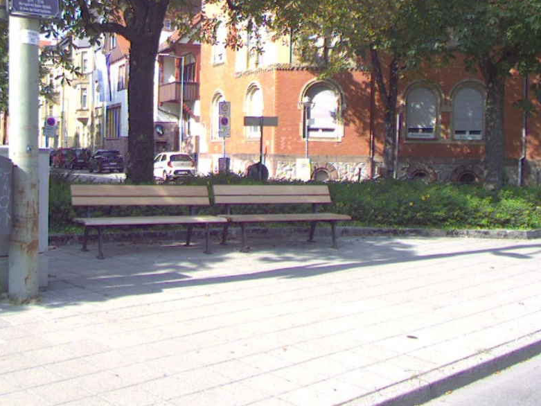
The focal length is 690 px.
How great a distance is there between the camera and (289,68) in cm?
3154

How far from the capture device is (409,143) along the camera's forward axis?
108ft

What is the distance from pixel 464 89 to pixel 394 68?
17.1 ft

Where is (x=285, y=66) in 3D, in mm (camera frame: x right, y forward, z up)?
(637, 31484, 5937)

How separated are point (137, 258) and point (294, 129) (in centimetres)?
2407

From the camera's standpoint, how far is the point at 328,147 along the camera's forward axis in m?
32.1

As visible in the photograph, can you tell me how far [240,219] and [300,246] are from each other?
0.93m

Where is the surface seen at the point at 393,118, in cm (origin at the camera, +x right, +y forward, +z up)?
(486, 2915, 332)

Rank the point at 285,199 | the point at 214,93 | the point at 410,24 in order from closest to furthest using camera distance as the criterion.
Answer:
1. the point at 285,199
2. the point at 410,24
3. the point at 214,93

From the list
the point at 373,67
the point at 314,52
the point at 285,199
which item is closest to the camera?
the point at 285,199

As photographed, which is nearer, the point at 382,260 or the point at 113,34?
the point at 382,260

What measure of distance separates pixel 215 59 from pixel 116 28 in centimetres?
2449

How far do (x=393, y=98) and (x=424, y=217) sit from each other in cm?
1750

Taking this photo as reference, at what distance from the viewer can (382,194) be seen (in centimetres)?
1282

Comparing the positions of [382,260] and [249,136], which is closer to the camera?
[382,260]

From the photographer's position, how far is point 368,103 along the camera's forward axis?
32147 mm

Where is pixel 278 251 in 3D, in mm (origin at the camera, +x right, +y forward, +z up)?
(73, 9329, -613)

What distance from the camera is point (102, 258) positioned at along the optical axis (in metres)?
7.95

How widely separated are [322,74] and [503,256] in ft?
61.4

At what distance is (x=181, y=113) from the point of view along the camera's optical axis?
52566 millimetres

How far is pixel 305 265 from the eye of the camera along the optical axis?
8.46m

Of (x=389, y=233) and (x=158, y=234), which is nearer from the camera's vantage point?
(x=158, y=234)

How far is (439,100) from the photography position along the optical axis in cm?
3265
